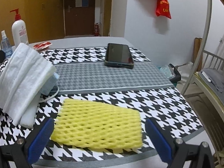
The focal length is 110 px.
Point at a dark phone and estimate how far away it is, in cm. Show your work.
Location: (119, 56)
Edge pixels: (105, 54), (132, 57)
Size in pixels = sqrt((132 - 105)^2 + (57 - 54)^2) = 27 px
True size ≈ 7.7 cm
Distance = focal length * true size / size in pixels = 110 * 7.7 / 27 = 31.4 cm
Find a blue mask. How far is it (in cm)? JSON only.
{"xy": [50, 86], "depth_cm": 18.4}
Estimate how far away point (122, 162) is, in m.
0.10
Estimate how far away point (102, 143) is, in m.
0.11
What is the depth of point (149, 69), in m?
0.28
